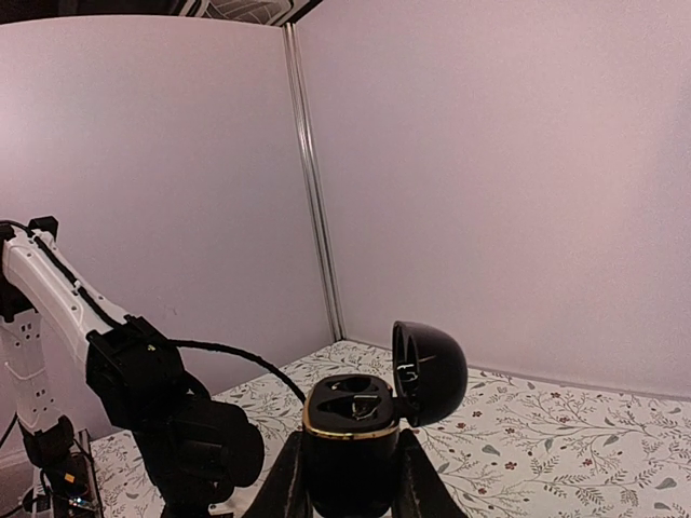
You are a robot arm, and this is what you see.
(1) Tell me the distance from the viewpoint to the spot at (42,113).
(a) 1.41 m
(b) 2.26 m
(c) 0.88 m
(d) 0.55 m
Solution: d
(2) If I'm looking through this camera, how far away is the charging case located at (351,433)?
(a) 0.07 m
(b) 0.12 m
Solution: a
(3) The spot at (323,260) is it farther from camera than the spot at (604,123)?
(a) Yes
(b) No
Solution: a
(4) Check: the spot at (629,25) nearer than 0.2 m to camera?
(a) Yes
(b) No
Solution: b
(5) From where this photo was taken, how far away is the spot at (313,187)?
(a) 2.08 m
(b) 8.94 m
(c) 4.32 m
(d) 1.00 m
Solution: d
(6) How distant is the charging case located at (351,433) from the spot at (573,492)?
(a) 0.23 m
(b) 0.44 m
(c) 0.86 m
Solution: b
